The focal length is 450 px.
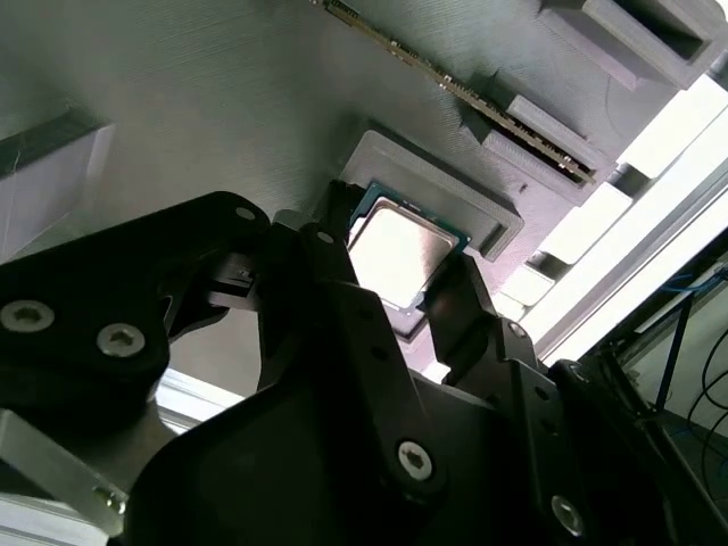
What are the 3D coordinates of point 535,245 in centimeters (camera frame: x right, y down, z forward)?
(6.1, -0.9, 15.9)

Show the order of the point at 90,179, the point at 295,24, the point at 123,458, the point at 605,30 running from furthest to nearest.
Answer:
the point at 90,179 → the point at 295,24 → the point at 605,30 → the point at 123,458

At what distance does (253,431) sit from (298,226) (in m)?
0.067

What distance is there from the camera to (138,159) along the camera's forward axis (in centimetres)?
14.4

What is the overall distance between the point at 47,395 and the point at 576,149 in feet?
0.405

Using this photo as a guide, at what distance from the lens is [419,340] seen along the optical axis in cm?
16.7

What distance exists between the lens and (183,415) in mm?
223

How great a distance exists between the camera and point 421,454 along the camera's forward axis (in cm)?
6.7

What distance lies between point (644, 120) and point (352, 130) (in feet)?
0.292

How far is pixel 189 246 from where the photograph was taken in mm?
92

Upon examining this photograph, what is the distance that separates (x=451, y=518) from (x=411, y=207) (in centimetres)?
9.4

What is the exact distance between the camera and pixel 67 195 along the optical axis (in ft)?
0.452

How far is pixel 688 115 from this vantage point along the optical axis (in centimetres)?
14.1

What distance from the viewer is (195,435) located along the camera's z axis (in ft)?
0.207

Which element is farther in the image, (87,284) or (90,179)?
(90,179)

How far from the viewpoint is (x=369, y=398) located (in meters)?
0.071

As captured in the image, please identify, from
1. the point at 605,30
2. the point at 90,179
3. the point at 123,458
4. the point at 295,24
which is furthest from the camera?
the point at 90,179

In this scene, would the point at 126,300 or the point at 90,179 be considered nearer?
the point at 126,300

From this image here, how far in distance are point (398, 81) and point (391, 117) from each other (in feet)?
0.034

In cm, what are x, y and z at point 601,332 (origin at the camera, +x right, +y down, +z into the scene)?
(10.0, 2.7, 18.9)

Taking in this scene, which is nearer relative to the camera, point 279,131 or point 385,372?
point 385,372

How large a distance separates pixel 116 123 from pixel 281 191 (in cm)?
5.4

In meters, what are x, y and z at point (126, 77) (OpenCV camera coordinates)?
(-0.069, -0.056, 0.131)
